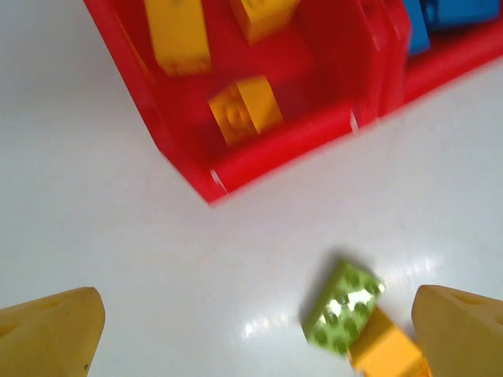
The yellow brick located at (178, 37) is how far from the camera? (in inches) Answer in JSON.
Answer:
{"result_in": 7.1}
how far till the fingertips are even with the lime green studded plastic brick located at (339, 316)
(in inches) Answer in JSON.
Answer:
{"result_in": 3.5}
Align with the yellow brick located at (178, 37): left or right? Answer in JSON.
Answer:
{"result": "left"}
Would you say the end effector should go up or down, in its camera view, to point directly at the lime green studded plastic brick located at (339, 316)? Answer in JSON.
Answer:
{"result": "down"}
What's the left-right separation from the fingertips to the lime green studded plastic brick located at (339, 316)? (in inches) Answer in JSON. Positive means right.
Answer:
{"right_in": 2.4}
